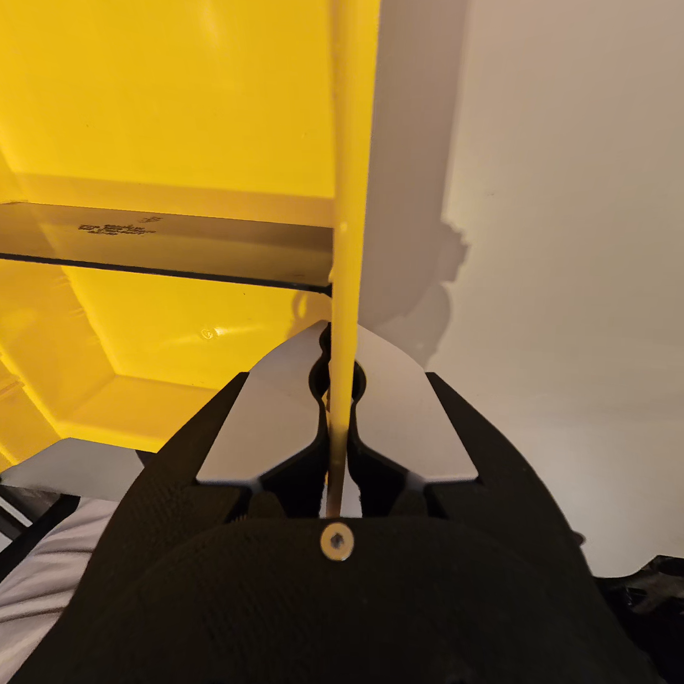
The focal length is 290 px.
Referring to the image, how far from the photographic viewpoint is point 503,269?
0.477 feet

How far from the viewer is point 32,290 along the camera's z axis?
17.1 cm

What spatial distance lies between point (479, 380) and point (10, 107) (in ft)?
0.939

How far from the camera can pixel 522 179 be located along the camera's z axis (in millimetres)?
124

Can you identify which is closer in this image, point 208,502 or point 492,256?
point 208,502

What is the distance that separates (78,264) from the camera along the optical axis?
0.106 meters

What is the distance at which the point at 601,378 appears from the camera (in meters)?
0.170

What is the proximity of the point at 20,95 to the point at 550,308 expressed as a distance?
278 millimetres

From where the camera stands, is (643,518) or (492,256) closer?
(492,256)

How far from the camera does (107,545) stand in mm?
53

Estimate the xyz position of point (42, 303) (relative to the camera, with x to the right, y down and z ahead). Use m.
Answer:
(-0.185, -0.024, 0.177)

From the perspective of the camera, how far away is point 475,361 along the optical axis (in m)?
0.177

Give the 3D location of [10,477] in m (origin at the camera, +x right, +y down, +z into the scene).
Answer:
(-0.460, 0.188, 0.398)

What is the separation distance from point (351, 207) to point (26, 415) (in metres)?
0.242

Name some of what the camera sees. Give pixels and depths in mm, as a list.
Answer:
- yellow bin [166, 111]: 128 mm
- black divider [166, 244]: 120 mm

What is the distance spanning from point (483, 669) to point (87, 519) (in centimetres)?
61.1

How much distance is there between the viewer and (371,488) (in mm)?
74

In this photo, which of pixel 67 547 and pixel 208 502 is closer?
pixel 208 502
